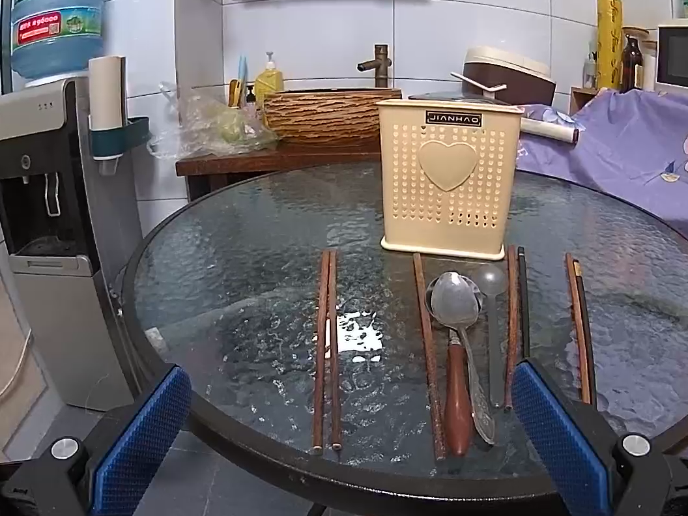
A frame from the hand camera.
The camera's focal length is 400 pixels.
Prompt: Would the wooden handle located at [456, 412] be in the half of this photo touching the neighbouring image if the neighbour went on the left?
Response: no

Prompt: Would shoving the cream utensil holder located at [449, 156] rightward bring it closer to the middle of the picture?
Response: no

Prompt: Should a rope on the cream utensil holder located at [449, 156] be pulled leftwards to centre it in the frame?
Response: yes

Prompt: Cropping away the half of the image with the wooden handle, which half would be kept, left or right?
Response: left

